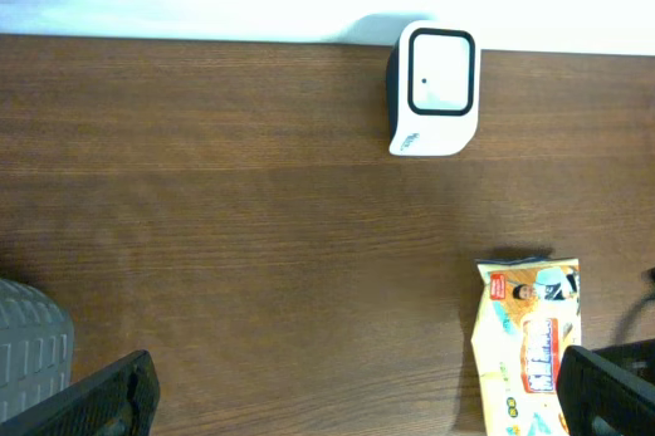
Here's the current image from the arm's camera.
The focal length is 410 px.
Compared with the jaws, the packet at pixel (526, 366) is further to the right in the image.
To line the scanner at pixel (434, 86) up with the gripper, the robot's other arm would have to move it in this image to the left.
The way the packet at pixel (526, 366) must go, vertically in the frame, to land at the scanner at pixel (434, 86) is up.
